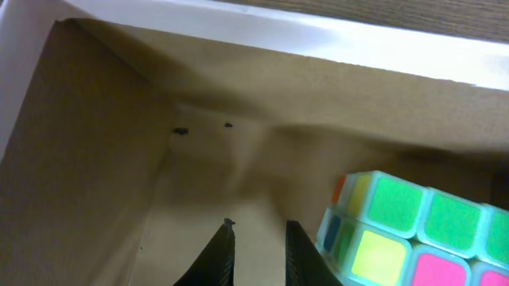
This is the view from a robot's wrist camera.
What width must the gripper clear to close on the cube at x=449, y=226 in centimeters? Number only.
1.9
